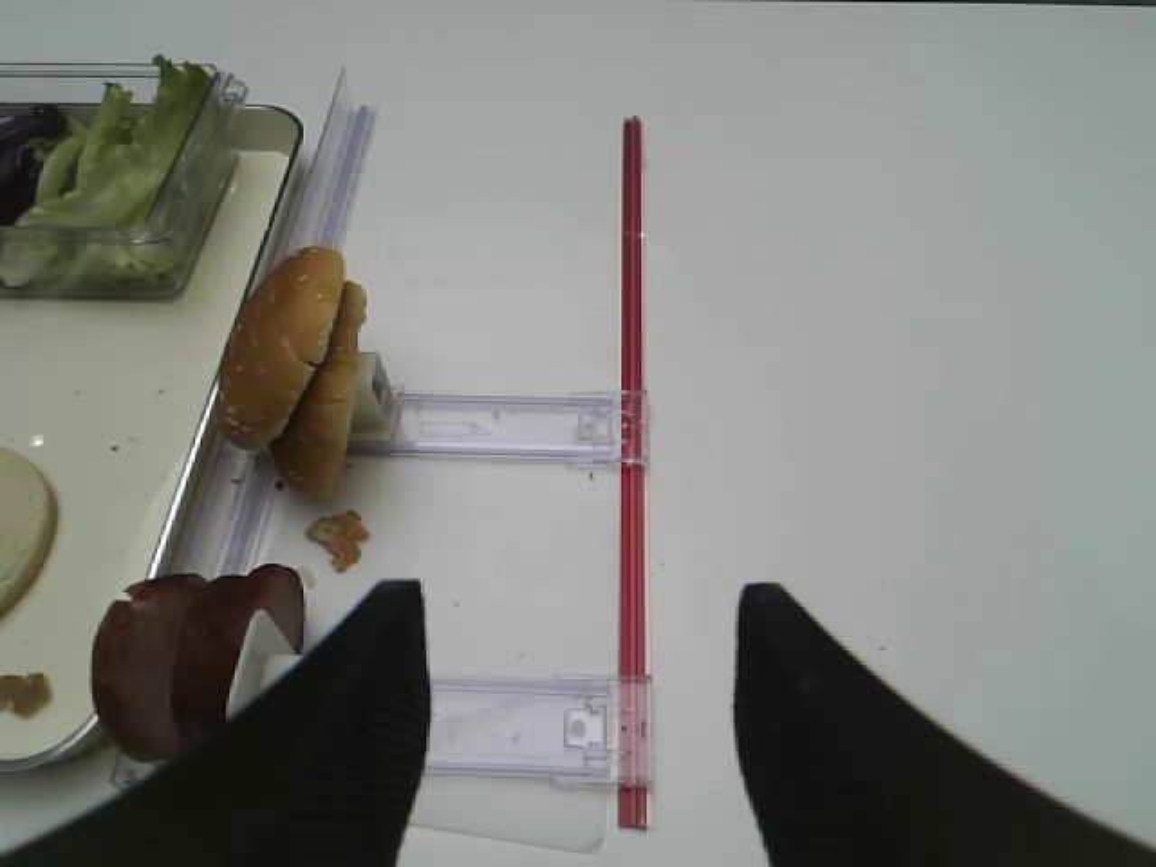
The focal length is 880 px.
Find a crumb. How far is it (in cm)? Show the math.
Location: (338, 533)
Endpoints: (325, 517), (360, 556)
Span in the image = √((360 - 325)² + (556 - 517)²) = 52 px
Physical span ≈ 2.3 cm
Depth = focal length × physical span / span in the image = 880 × 2.3 / 52 = 38.9 cm
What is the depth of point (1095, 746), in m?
0.322
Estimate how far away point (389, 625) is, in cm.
10.2
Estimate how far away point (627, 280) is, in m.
0.457
